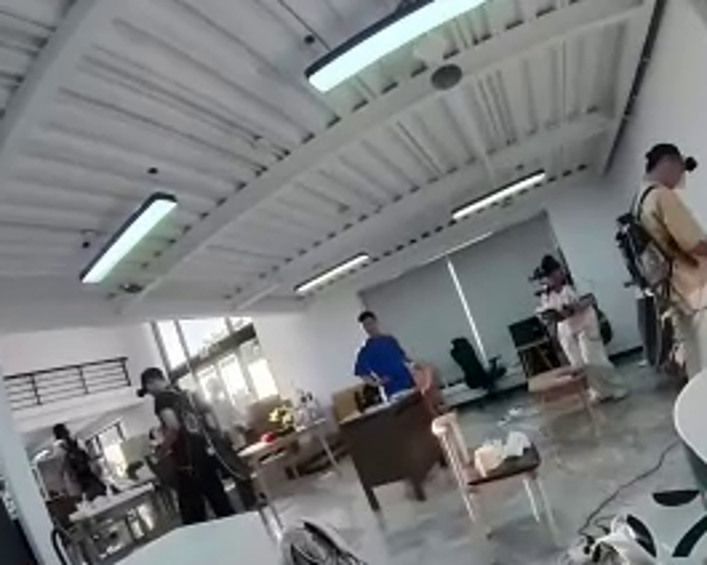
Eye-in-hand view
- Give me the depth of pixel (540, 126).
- 4.23 metres
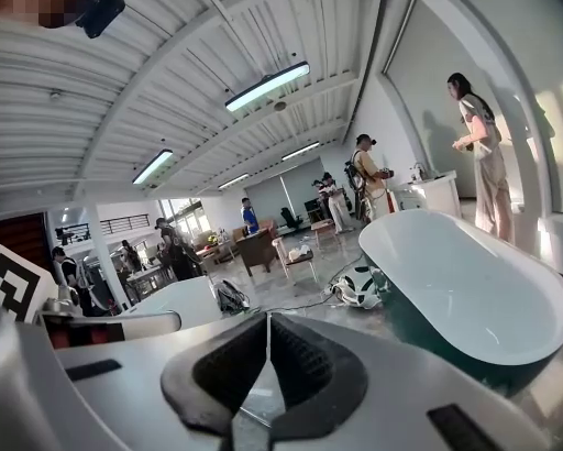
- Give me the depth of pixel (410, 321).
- 0.54 metres
